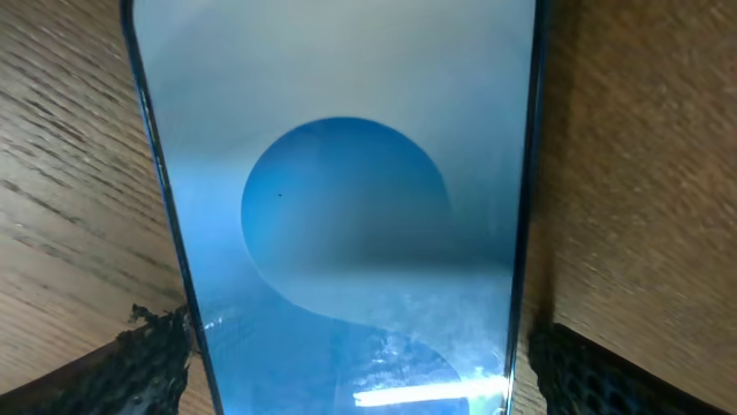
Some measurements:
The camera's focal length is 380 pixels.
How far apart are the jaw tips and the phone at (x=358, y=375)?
0.010 meters

